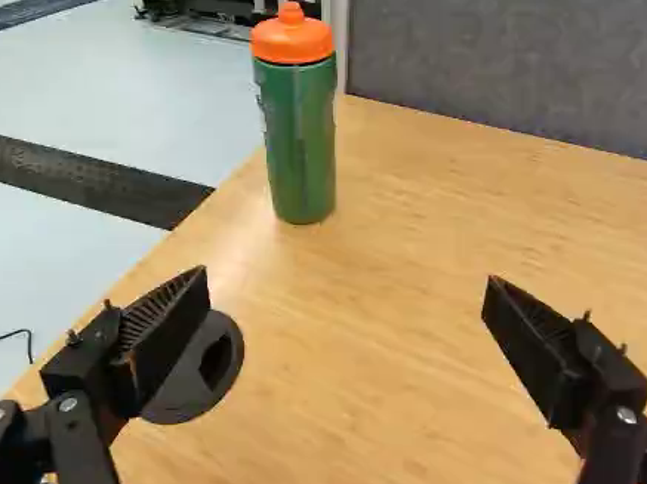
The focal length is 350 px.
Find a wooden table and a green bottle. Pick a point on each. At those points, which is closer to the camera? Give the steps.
Wooden table: at (450, 233), depth ≈ 41.2 cm
Green bottle: at (299, 141), depth ≈ 33.1 cm
Depths: 33.1 < 41.2
Answer: green bottle
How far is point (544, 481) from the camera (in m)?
0.244
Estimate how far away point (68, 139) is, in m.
1.770
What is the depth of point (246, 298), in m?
0.343
